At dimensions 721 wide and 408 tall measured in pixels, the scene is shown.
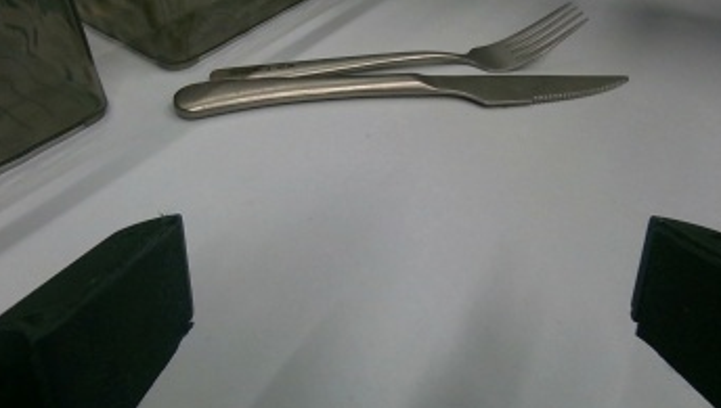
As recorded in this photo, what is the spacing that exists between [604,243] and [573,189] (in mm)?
28

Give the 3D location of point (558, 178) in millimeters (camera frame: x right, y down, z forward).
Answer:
(84, -11, 191)

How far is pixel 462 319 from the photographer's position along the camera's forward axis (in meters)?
0.144

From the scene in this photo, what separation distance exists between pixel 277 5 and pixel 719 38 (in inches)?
11.45

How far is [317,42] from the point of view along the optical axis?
0.780 feet

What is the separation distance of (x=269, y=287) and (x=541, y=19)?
0.247 meters

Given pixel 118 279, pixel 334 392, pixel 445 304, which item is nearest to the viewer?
pixel 118 279

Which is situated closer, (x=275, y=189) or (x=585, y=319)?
(x=585, y=319)

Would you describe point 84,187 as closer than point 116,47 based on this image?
Yes

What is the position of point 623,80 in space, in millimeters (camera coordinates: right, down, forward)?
(145, -68, 245)

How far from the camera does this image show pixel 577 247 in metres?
0.168

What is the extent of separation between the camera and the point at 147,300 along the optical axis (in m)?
0.072

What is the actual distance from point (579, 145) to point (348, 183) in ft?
0.366

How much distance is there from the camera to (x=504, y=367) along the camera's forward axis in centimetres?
13.5

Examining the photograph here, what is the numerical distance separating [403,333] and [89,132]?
14.3 cm

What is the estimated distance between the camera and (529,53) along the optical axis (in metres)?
0.255

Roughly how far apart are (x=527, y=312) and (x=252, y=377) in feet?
0.289

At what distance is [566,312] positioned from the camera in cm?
15.0

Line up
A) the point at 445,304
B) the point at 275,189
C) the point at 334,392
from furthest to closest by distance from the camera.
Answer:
the point at 275,189 → the point at 445,304 → the point at 334,392

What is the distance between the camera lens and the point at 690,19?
311mm

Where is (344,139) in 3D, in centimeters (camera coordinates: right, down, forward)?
(-0.7, -2.7, 19.2)

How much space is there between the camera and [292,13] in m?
0.254

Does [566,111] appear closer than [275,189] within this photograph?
No
